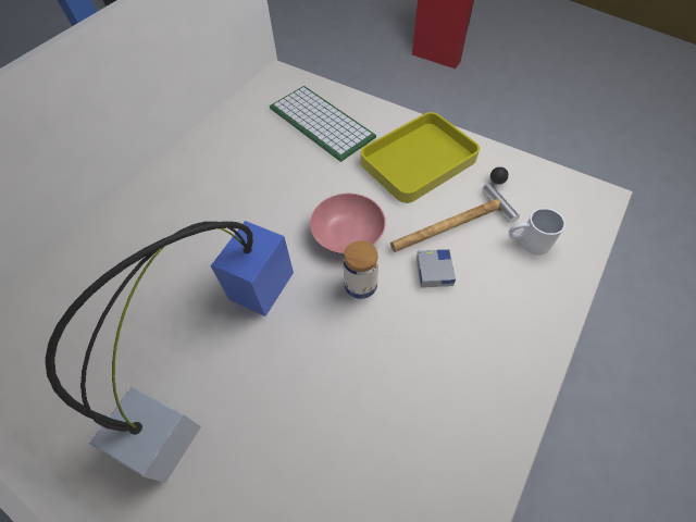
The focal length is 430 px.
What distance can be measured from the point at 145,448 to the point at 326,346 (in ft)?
1.144

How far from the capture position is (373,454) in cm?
73.9

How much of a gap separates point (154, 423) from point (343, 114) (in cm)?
88.6

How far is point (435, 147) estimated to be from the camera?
1134mm

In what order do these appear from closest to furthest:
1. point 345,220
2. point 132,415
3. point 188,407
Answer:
point 132,415 → point 188,407 → point 345,220

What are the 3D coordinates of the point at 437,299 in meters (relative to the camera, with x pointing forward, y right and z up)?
(0.896, 0.187, -0.080)

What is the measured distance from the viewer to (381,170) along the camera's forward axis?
109.5cm

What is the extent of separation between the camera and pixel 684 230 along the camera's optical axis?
5.775ft

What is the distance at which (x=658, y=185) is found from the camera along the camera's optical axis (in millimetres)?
1892

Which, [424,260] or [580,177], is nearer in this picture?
[424,260]

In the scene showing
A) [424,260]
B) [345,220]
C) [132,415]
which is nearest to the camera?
[132,415]

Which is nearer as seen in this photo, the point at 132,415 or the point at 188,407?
the point at 132,415

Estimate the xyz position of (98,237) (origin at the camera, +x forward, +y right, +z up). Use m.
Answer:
(1.006, -0.583, 0.055)

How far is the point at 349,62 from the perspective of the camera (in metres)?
2.443

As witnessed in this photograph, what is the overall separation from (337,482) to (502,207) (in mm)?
679

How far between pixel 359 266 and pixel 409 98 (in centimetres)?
172.1

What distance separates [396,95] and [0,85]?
1832mm

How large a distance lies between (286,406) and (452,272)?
0.425 m

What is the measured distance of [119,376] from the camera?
824 millimetres

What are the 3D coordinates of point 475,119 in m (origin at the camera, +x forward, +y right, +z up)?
(2.158, 0.640, 0.711)

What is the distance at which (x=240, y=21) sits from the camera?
1181 mm

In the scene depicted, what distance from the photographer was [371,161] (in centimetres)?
111.2
